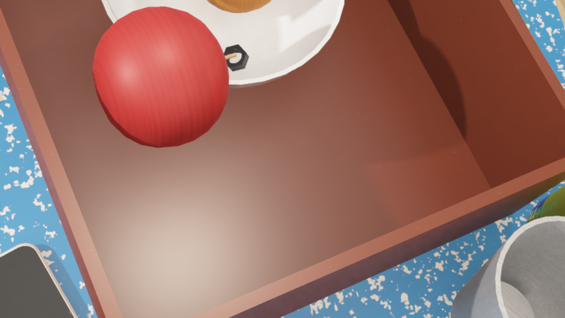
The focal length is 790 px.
The front-to-back separation from the spot at column 509, row 95 back to the spot at column 562, row 74 is 111 millimetres.
The front-to-back separation from the spot at column 500, row 193 back to the spot at column 528, row 214 is 134 millimetres.
In camera coordinates, the nut located at column 242, row 60 has a depth of 555 millimetres.
The nut located at column 242, row 60 and the spot at column 562, row 74 are 265 millimetres apart.
